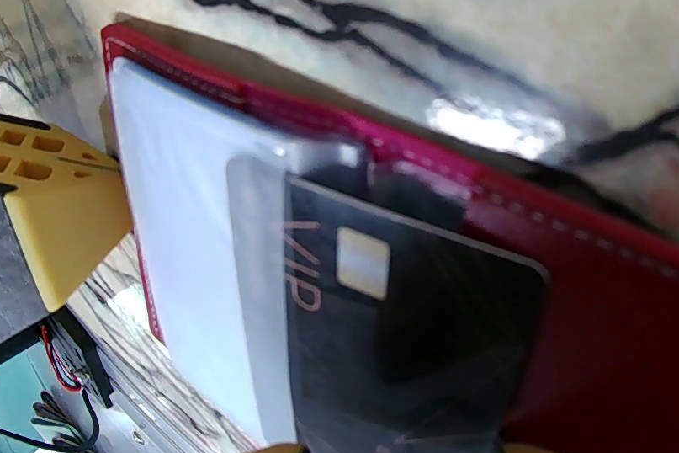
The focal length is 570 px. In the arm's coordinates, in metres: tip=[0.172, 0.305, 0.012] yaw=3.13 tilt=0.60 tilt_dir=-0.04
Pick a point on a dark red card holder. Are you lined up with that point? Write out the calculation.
Dark red card holder: pixel (677, 371)
Spot straight below the gripper: (422, 421)
Error right in the image: about 0.037 m
Error up in the image: about 0.030 m
Image right, in the arm's axes = (cos(yaw), sin(yaw)) = (cos(3.13), sin(3.13)) = (-1.000, 0.012)
Image up, in the arm's axes = (-sin(yaw), cos(yaw)) = (-0.012, -1.000)
Move = error right * image right + error up * image up = 0.037 * (-1.000, 0.012) + 0.030 * (-0.012, -1.000) = (-0.037, -0.030) m
New position = tip + move = (0.172, 0.305) + (-0.037, -0.030) = (0.135, 0.275) m
Length of the move = sqrt((-0.037)^2 + (-0.030)^2) = 0.048 m
Lined up (within 0.02 m)? 0.048 >= 0.02, so no
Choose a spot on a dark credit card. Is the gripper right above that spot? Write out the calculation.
Dark credit card: pixel (411, 323)
Spot straight below the gripper: (422, 421)
Error right in the image: about -0.003 m
Error up in the image: about 0.023 m
Image right, in the arm's axes = (cos(yaw), sin(yaw)) = (cos(3.13), sin(3.13)) = (-1.000, 0.012)
Image up, in the arm's axes = (-sin(yaw), cos(yaw)) = (-0.012, -1.000)
Move = error right * image right + error up * image up = -0.003 * (-1.000, 0.012) + 0.023 * (-0.012, -1.000) = (0.003, -0.023) m
New position = tip + move = (0.172, 0.305) + (0.003, -0.023) = (0.175, 0.282) m
Length of the move = sqrt(0.003^2 + (-0.023)^2) = 0.023 m
Lined up (within 0.02 m)? 0.023 >= 0.02, so no
